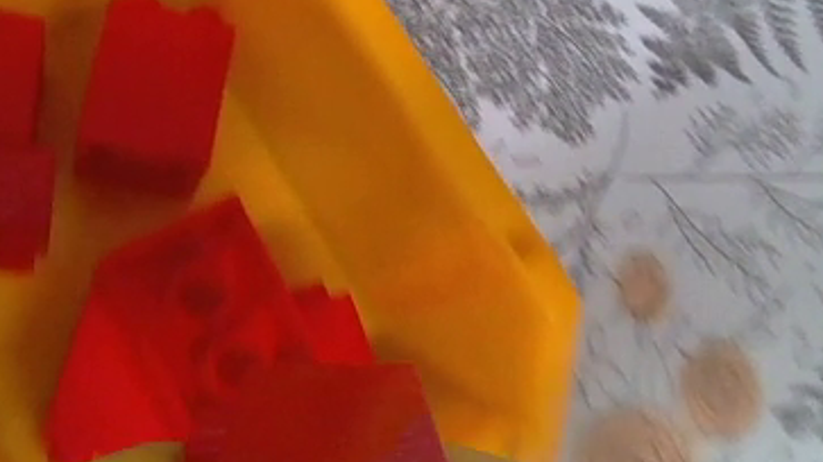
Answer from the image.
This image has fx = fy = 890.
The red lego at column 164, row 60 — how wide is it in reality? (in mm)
31 millimeters
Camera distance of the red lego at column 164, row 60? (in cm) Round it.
21 centimeters
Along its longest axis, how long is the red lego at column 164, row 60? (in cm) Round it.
5 centimeters
